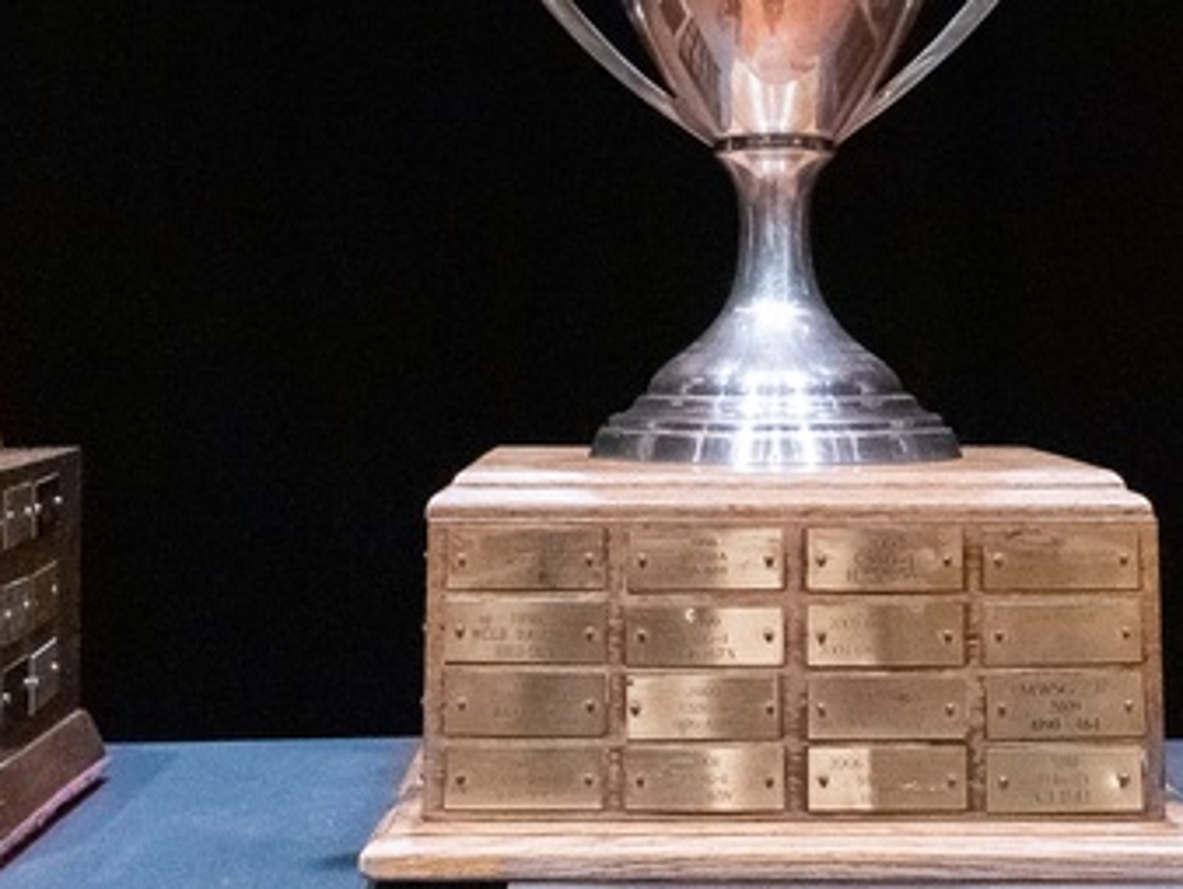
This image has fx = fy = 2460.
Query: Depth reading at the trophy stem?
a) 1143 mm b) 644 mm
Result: a
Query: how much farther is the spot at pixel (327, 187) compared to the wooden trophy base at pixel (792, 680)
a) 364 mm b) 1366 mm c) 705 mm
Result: c
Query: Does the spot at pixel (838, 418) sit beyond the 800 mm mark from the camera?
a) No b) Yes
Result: b
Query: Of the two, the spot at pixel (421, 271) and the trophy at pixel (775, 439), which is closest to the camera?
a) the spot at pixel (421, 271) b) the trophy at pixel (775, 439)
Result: b
